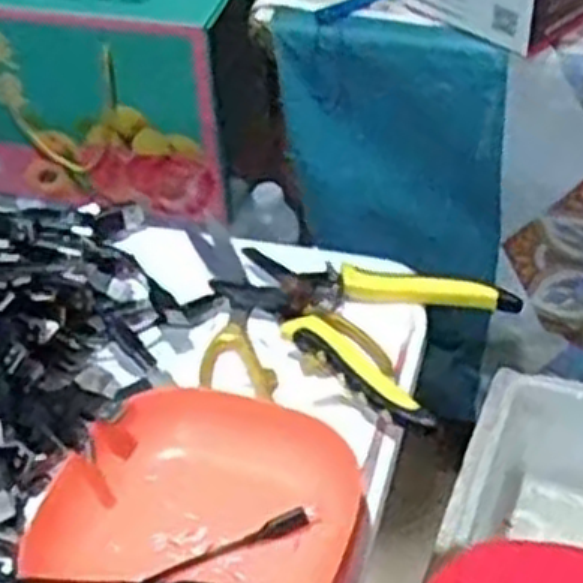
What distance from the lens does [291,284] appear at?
1.963 feet

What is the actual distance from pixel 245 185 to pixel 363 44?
0.365m

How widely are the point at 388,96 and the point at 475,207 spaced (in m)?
0.135

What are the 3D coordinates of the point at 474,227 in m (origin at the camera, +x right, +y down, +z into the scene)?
(0.155, -0.055, 0.900)

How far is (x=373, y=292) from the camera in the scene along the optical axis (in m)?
0.601

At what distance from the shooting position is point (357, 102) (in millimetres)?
818

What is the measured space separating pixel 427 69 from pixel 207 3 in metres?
0.259

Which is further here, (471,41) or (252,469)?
(471,41)

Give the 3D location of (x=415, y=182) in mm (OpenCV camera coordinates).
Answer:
(103, -91, 875)

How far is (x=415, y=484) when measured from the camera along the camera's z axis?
1.147 metres

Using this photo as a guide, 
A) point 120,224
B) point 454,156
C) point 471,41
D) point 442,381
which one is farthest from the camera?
point 442,381

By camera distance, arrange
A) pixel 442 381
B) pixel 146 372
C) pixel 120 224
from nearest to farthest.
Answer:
1. pixel 146 372
2. pixel 120 224
3. pixel 442 381

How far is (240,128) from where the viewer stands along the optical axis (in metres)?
1.087

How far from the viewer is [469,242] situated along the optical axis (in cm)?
91.6

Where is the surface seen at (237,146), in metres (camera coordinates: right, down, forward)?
(-0.056, -0.152, 1.102)

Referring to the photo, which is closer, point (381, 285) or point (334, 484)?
point (334, 484)

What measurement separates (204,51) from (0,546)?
0.552 meters

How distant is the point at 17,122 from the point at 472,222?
47.4 cm

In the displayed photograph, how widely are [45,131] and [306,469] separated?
0.655 metres

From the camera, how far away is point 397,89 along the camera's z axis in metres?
0.798

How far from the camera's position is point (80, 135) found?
1036mm

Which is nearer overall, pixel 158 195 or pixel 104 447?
pixel 104 447

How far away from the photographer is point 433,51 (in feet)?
2.518
